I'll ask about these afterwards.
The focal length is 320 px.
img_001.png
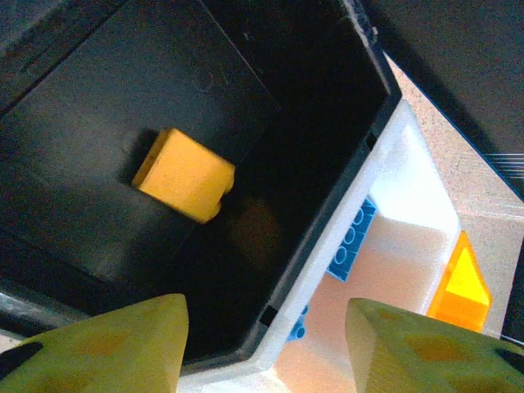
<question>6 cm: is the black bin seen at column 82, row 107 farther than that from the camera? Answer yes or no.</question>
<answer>Yes.</answer>
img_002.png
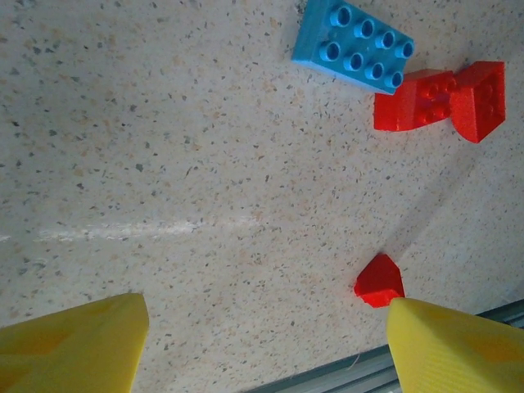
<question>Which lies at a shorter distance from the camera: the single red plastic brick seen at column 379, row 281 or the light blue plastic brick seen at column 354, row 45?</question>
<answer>light blue plastic brick</answer>
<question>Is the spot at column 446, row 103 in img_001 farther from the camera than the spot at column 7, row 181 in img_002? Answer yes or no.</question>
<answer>Yes.</answer>
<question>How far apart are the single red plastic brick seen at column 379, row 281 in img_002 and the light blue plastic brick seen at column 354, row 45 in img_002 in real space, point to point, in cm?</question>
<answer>18.2</answer>
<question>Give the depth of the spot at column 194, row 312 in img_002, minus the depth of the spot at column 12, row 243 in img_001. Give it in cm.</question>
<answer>7.9</answer>
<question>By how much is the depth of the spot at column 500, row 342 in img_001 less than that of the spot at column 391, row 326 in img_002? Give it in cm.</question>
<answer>2.6</answer>
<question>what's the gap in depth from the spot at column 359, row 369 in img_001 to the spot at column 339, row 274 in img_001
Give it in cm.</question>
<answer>14.8</answer>
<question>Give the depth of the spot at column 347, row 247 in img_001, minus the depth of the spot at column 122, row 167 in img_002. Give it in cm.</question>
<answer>8.0</answer>
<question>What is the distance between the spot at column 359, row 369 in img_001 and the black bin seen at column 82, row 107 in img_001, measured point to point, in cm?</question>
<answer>14.8</answer>
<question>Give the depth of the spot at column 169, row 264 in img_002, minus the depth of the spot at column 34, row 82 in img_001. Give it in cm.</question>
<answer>5.7</answer>
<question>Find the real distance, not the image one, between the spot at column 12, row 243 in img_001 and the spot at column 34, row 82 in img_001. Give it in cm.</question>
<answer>6.7</answer>
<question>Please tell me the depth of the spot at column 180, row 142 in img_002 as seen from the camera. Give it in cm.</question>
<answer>16.2</answer>
